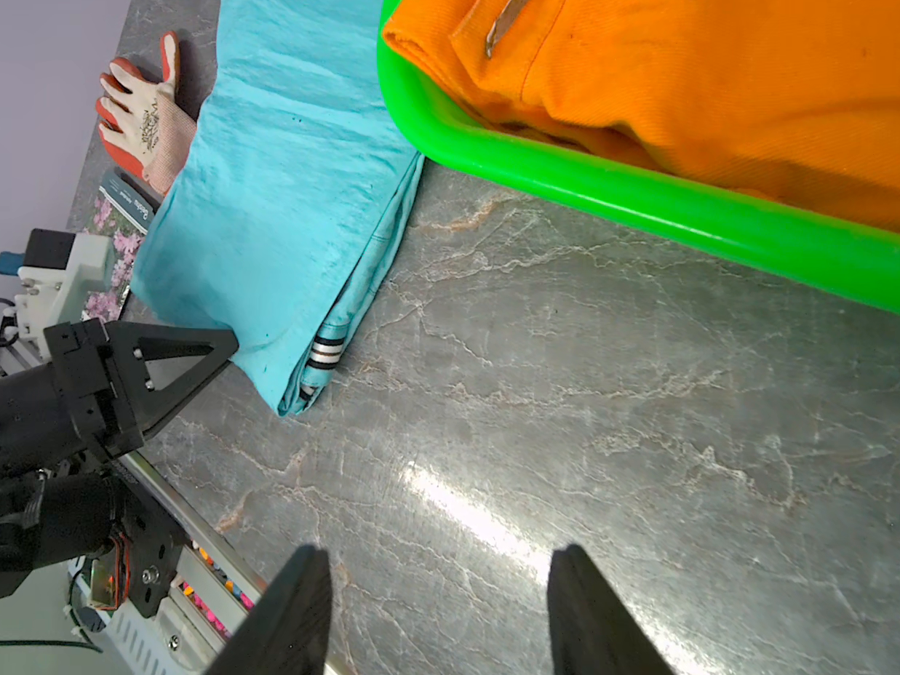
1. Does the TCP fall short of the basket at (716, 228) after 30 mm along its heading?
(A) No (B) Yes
(B) Yes
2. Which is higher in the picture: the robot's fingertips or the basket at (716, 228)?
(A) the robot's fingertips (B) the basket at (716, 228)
(B) the basket at (716, 228)
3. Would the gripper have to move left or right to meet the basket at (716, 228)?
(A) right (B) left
(A) right
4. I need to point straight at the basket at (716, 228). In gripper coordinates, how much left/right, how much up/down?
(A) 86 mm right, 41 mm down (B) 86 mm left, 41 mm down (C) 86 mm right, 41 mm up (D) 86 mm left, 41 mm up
(C) 86 mm right, 41 mm up
